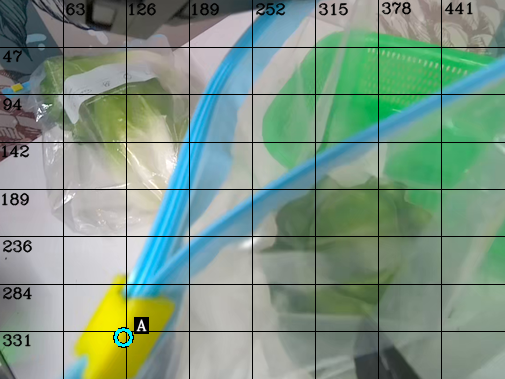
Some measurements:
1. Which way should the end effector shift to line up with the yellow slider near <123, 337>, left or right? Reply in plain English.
Easy: left.
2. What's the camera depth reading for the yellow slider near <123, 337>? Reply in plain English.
Roughly 6.3 cm.
